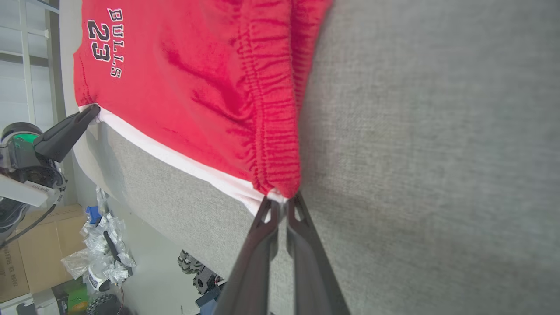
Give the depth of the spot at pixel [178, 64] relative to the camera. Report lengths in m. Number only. 0.134
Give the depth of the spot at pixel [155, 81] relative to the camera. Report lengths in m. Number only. 0.161
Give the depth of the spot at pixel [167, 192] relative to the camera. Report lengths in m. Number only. 0.206
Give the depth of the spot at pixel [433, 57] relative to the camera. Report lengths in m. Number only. 0.072
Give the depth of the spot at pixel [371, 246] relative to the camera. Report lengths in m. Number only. 0.094
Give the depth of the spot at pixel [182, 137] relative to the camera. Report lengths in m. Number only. 0.160
